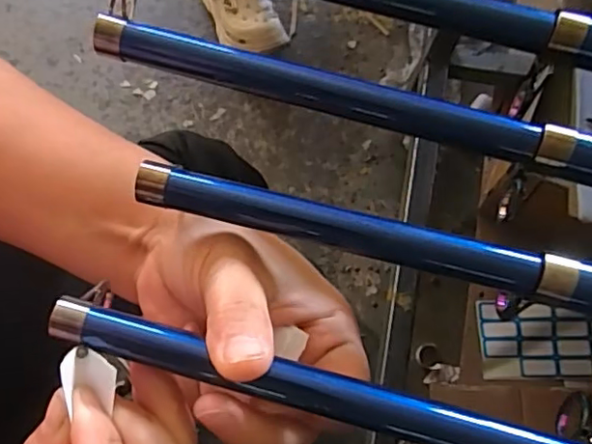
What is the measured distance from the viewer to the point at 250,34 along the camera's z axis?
1.141 m

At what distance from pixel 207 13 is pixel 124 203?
1103mm

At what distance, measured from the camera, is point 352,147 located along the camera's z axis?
1173 millimetres

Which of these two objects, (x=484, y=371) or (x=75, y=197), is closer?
(x=75, y=197)

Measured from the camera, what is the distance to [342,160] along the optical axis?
1163mm

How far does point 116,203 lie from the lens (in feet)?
0.827

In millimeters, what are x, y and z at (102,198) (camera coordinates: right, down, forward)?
(-85, -10, 253)

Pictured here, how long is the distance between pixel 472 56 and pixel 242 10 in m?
0.426

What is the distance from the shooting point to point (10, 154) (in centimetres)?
26.3

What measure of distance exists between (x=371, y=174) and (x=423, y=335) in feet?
1.058

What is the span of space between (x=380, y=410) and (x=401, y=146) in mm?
1020

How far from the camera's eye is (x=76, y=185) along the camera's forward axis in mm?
256

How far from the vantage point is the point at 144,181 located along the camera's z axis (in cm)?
20.2

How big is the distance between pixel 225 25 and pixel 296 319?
3.400 feet

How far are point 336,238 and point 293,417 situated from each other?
0.207 feet

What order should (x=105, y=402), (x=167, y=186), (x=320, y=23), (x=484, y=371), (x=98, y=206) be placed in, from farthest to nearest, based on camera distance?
(x=320, y=23) > (x=484, y=371) > (x=98, y=206) > (x=167, y=186) > (x=105, y=402)

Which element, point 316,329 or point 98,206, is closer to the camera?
point 316,329

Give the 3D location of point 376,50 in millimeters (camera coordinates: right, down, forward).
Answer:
(158, -341, 1257)

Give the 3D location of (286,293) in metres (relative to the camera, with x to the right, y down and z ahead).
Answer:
(-0.004, 0.027, 0.212)

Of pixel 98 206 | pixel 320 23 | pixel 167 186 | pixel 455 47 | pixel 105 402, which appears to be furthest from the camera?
pixel 320 23

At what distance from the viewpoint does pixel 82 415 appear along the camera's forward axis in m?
0.166

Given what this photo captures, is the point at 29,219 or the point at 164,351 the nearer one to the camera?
the point at 164,351

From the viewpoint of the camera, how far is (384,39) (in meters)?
1.272
